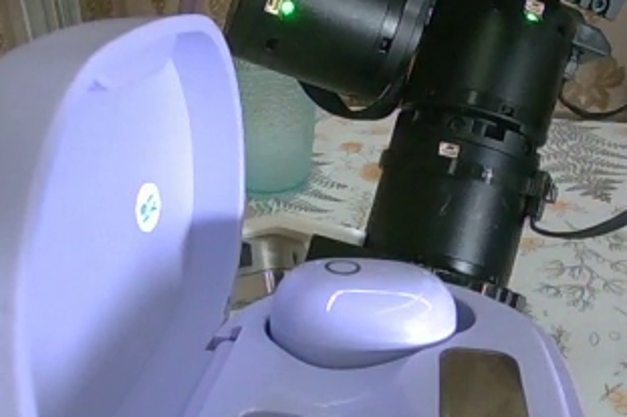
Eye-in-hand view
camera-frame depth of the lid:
7.2 centimeters
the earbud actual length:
2.0 centimeters
